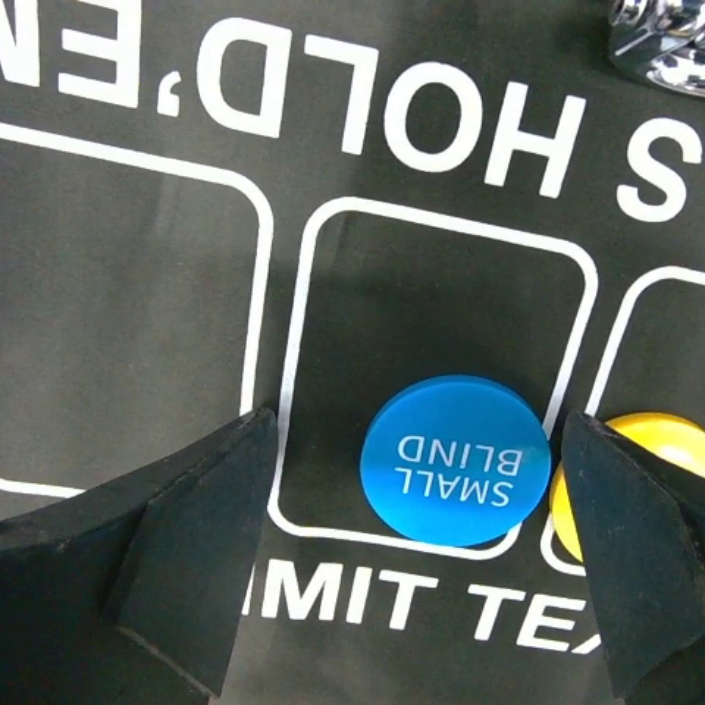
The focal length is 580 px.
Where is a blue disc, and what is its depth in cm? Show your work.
Position in the image: (456, 463)
Edges: (362, 461), (550, 461)
Size in pixels = 550 − 362 = 188 px
Real size ≈ 4.9 cm
Distance from the camera = focal length × real size ÷ size in pixels = 580 × 4.9 ÷ 188 = 15.1 cm
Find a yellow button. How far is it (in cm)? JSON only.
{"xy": [674, 439], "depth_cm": 15.0}
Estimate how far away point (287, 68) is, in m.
0.121
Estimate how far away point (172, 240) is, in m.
0.133
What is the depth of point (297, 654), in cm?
17.9
